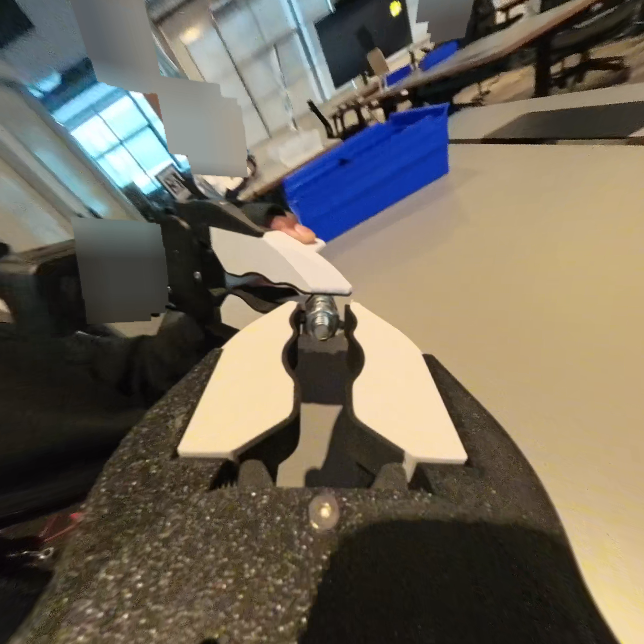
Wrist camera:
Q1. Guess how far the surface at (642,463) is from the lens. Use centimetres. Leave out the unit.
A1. 13.7

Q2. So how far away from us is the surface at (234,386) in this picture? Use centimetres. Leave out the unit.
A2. 7.8

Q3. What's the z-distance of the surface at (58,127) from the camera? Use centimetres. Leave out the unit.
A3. 308.8

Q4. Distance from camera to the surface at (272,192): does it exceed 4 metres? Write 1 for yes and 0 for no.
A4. 0

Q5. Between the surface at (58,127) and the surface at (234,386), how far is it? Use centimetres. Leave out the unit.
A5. 479.7

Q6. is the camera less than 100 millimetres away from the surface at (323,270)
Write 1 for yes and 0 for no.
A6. 0

